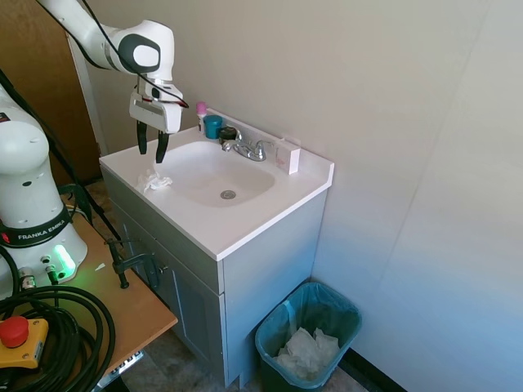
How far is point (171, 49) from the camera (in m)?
0.81
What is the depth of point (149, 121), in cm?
86.1
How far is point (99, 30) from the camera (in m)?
0.74
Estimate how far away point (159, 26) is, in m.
0.77
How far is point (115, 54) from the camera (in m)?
0.71
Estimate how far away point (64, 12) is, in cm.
66.6
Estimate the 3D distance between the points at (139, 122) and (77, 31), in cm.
26.0
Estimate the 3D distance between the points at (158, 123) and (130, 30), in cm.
22.0
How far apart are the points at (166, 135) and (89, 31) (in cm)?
28.4
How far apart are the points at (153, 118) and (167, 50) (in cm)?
17.3
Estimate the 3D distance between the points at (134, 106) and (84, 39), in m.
0.20
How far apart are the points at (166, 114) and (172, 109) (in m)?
0.02
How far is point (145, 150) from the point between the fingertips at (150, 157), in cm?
4.1
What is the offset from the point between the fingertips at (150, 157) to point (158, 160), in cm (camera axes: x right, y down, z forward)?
3.2, 1.3, -3.4
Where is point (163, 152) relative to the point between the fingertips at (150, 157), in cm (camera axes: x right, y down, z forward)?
4.8, -0.9, -3.5
